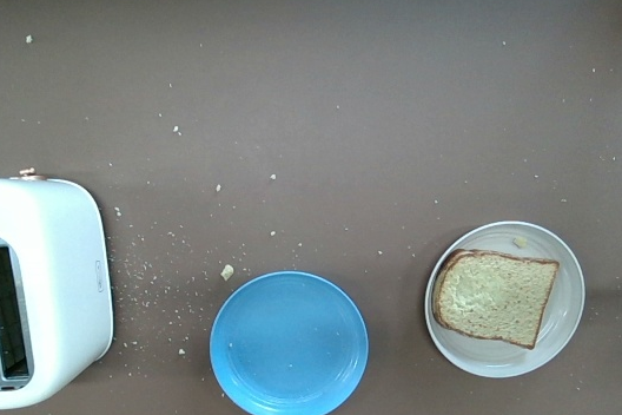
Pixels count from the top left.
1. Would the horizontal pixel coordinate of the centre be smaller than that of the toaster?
no
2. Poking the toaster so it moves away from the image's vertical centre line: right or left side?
right
